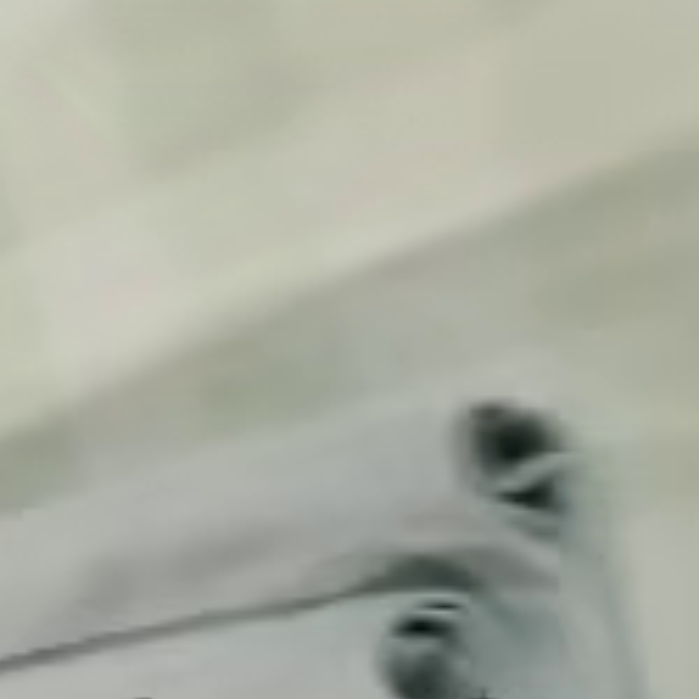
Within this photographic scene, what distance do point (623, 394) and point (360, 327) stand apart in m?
0.053

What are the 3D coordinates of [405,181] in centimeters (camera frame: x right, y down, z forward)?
(1.0, -3.0, 23.3)

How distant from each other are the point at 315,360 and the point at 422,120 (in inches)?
2.07

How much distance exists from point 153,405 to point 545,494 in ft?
0.311

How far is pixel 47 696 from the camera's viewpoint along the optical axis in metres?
0.334

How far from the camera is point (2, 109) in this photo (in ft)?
0.937

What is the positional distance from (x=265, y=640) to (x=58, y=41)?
13.5 centimetres

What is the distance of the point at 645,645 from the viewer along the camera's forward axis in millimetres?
228

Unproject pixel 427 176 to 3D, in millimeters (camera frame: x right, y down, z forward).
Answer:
(14, -30, 230)

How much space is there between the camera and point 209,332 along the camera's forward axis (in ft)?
0.880

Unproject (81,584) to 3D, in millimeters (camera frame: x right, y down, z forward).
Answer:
(-67, 59, 314)

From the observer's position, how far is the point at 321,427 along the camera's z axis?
0.846ft

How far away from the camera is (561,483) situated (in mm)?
230

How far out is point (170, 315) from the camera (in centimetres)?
27.3

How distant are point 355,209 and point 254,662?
4.29 inches

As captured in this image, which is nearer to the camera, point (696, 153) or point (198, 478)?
point (696, 153)

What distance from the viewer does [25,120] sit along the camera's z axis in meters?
0.282

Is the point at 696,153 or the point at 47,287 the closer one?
the point at 696,153

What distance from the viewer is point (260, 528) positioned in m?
0.275

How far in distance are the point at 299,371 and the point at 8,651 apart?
139 millimetres
